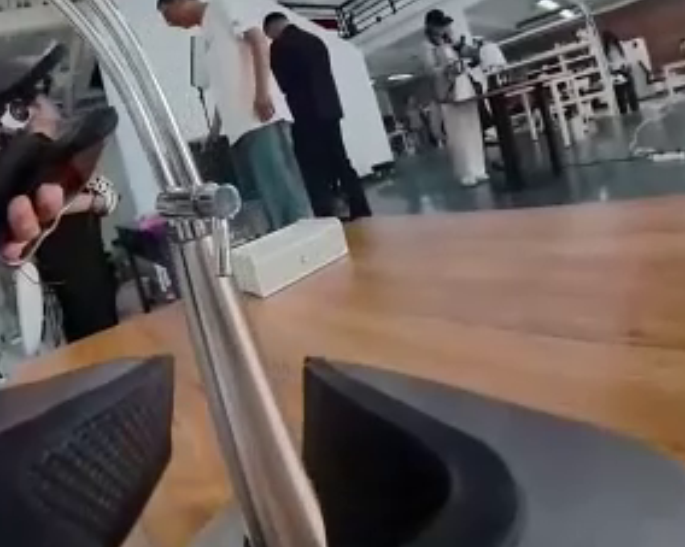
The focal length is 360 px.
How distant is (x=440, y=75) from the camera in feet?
9.461

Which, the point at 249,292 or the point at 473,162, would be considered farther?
the point at 473,162

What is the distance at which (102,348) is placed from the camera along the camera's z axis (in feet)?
2.009

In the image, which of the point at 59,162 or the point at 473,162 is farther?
the point at 473,162

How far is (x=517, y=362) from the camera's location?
379mm

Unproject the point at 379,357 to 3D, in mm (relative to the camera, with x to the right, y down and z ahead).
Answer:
(45, 100, 453)

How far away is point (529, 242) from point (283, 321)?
437 mm

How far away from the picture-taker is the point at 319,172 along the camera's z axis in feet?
7.641

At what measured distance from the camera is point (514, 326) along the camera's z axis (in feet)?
1.433

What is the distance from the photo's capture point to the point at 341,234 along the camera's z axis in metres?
0.837

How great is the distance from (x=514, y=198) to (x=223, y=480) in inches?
108.10

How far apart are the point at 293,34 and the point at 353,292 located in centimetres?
210.3

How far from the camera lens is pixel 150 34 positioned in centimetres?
234.8

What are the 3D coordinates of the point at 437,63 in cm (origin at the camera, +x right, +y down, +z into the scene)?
(90.3, -173.2, 285.5)

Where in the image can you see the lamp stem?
(223, 372)

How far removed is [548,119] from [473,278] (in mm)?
2750

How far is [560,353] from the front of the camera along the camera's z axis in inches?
14.58

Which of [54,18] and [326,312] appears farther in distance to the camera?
[54,18]
